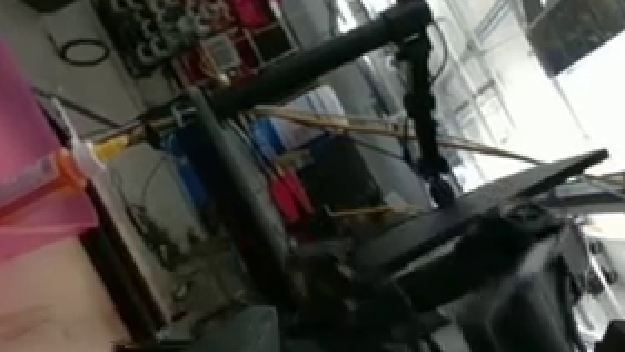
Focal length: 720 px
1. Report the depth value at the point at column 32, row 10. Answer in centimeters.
376 centimeters or so.
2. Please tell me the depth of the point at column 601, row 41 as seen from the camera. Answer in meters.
It's roughly 3.35 meters from the lens.
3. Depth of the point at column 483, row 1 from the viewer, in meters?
The camera is 4.68 meters from the point at column 483, row 1.
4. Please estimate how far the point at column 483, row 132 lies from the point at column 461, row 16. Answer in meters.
approx 0.78 meters
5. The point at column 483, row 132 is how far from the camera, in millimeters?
Estimated at 4833 millimeters.
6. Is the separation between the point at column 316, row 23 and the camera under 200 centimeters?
nope
